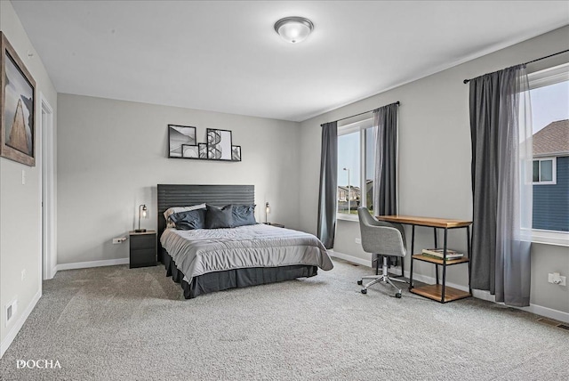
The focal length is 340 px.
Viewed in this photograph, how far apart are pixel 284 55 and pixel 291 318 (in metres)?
2.74

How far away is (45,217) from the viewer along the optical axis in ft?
14.8

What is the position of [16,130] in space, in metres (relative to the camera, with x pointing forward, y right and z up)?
(2.81, -2.22, 0.50)

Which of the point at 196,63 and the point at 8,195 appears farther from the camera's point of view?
the point at 196,63

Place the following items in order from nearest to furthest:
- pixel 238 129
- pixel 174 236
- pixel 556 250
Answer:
pixel 556 250 < pixel 174 236 < pixel 238 129

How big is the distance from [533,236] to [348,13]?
267 centimetres

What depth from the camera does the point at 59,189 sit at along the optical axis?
5078mm

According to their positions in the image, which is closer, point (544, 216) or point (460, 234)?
point (544, 216)

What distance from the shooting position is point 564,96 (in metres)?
3.14

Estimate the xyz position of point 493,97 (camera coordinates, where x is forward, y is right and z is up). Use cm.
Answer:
(346, 213, 95)

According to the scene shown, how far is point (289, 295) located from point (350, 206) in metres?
2.48

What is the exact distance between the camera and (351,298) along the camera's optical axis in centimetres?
371

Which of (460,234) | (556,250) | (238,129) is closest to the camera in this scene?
(556,250)

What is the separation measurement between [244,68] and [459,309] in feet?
11.7

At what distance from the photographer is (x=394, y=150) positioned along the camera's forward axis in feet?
15.4

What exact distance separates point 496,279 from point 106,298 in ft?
13.3

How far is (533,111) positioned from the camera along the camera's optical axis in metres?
3.31

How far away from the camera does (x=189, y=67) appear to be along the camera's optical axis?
4082 millimetres

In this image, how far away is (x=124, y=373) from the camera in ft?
7.13

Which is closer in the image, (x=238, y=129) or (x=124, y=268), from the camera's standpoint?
(x=124, y=268)

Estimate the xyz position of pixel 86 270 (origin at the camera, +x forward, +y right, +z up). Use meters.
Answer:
(5.04, -2.93, -1.18)

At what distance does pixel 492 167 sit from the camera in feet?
11.3

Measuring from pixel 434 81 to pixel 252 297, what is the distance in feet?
11.2
